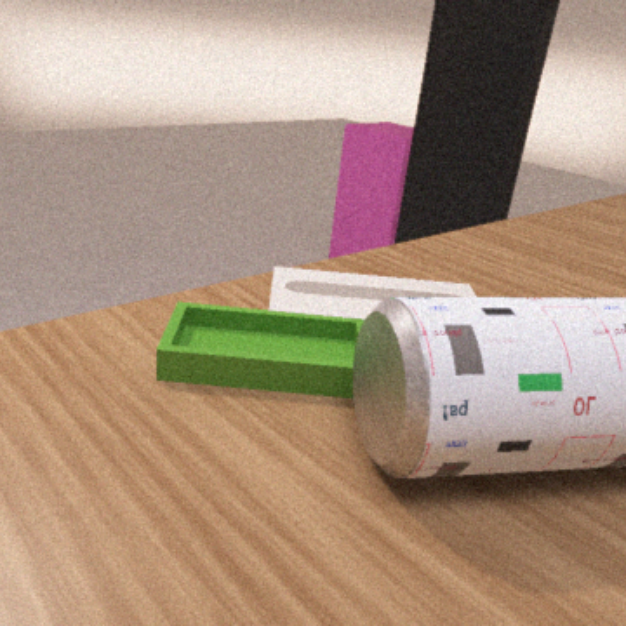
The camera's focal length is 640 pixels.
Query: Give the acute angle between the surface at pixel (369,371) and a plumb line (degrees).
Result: around 0 degrees
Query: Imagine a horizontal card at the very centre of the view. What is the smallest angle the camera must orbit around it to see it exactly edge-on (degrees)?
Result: around 25 degrees
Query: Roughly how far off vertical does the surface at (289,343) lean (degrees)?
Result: around 89 degrees
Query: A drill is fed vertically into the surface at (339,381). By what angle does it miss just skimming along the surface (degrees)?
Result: around 0 degrees
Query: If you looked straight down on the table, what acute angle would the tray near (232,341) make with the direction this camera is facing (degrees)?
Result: around 87 degrees
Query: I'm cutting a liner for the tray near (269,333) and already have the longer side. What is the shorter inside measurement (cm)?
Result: around 3 centimeters
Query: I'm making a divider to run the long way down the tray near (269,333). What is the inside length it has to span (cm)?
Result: around 7 centimeters
